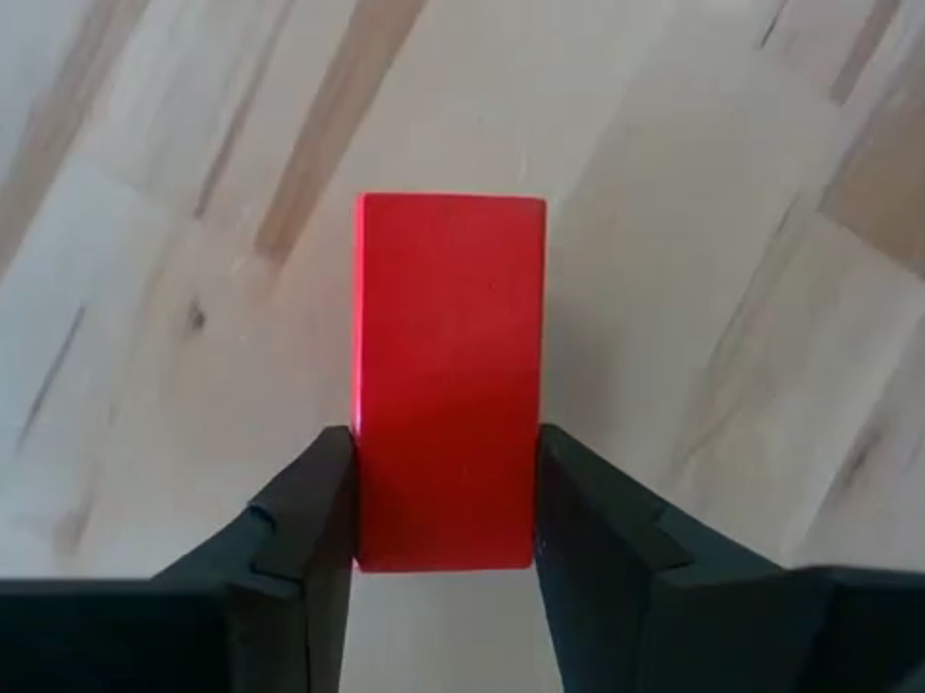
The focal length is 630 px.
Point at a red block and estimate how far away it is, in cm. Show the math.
Pixel: (449, 247)
Opposite edges: (443, 568), (451, 195)
Apparent size = sqrt((451 - 443)**2 + (568 - 195)**2) = 373 px
Actual size ~ 5.7 cm
Distance = focal length * actual size / apparent size = 630 * 5.7 / 373 = 9.6 cm
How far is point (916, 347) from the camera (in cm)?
14.3
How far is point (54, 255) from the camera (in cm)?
11.2
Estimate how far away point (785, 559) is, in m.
0.143
